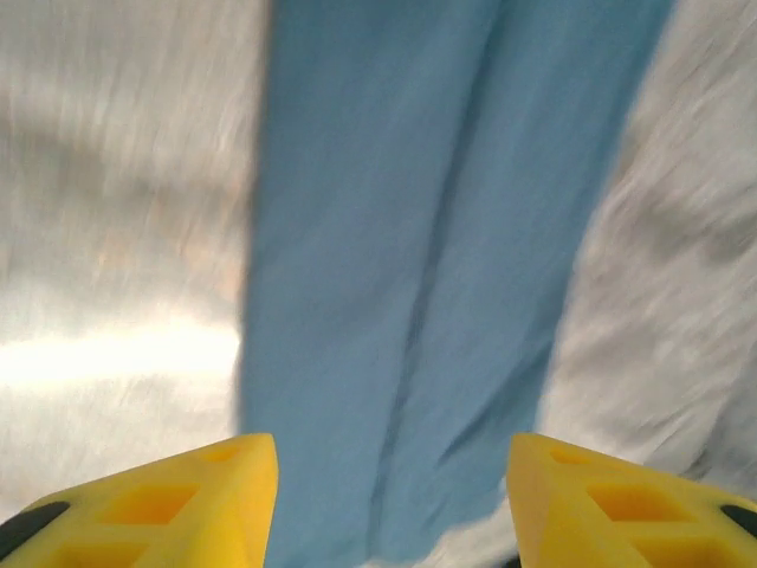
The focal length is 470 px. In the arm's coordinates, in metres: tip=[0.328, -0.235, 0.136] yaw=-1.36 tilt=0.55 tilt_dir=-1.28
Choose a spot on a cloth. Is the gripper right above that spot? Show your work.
Cloth: at (440, 136)
Going straight down, the gripper lands at: (236, 272)
Offset right in the picture ≈ 0.099 m
Offset up in the picture ≈ 0.047 m
Picture right, in the arm's axes = (cos(yaw), sin(yaw)) = (cos(-1.36), sin(-1.36)) = (0.209, -0.978)
Picture up, in the arm's axes = (-sin(yaw), cos(yaw)) = (0.978, 0.209)
Move = offset right × picture right + offset up × picture up = 0.099 × (0.209, -0.978) + 0.047 × (0.978, 0.209) = (0.067, -0.087) m
Goal = tip + move = (0.328, -0.235) + (0.067, -0.087) = (0.395, -0.322) m
Length of the move = √(0.067² + (-0.087)²) = 0.110 m
Lined up (within 0.02 m)? 0.110 ≥ 0.02, so no
